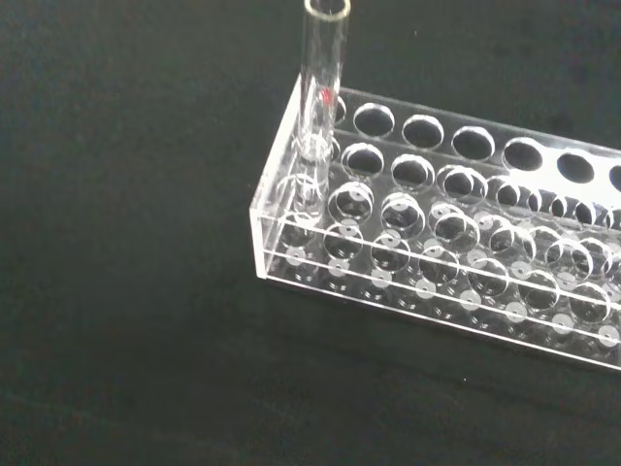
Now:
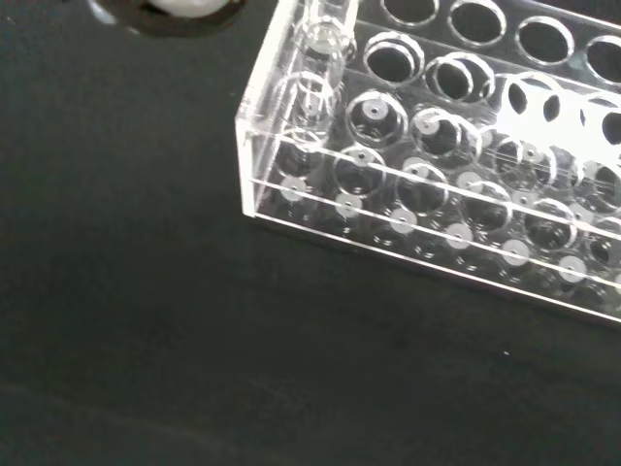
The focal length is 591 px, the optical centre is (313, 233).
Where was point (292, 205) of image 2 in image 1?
[296, 269]
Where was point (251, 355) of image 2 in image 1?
[265, 385]
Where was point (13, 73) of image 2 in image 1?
[82, 174]
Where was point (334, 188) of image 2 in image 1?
[326, 255]
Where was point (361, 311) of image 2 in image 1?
[350, 349]
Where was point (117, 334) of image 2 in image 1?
[163, 370]
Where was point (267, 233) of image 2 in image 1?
[276, 290]
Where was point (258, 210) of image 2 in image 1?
[268, 273]
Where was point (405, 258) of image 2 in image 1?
[384, 307]
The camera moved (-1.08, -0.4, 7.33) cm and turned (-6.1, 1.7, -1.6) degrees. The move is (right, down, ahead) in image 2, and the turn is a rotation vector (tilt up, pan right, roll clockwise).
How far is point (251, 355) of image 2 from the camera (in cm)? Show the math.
Same point in image 1: (265, 385)
Lens distortion: small
With the camera's turn undone = (265, 385) rotated by (6.1, -1.7, 1.6) degrees = (245, 318)
Shift in y = 318 - 355 = -37 px
Pixels from centre = 318 - 233 = 85 px
Depth = (focal length * move down - pixels from centre * move ahead) / shift = (591 * (-0.4) - 85 * 7.33) / (-37) = (-236.4 - 623.05) / (-37) = -859.45 / (-37) = 23.2 cm
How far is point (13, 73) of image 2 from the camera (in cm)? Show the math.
Same point in image 1: (82, 174)
Lens distortion: small
With the camera's turn undone = (82, 174) rotated by (6.1, -1.7, 1.6) degrees = (60, 101)
Shift in x = 60 - 13 = 47 px
Pixels from centre = 60 - 313 = -253 px
Depth = (focal length * move right - pixels from centre * move ahead) / shift = (591 * (-1.08) - (-253) * 7.33) / 47 = (-638.28 - (-1854.49)) / 47 = 1216.21 / 47 = 25.9 cm
